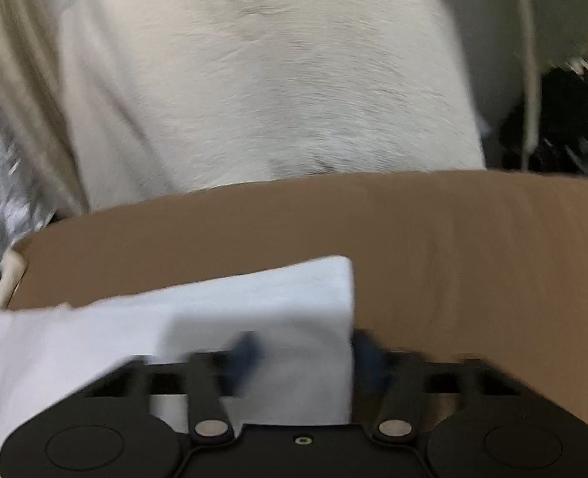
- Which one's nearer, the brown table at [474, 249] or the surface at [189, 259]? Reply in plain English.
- It looks like the brown table at [474, 249] is nearer.
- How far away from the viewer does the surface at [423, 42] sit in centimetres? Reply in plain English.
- The depth is 31.1 cm.
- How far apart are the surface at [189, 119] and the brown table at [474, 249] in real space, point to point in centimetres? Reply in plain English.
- ~38.8 cm
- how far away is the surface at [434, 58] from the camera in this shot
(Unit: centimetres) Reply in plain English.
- Estimated at 31.7 cm.
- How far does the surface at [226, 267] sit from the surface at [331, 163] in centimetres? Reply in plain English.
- Somewhere around 24.4 cm.
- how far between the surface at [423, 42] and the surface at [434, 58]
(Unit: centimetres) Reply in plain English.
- Somewhere around 2.4 cm.
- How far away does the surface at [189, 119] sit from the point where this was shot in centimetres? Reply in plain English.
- Roughly 40.0 cm.
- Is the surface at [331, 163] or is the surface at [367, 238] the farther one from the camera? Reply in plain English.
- the surface at [331, 163]
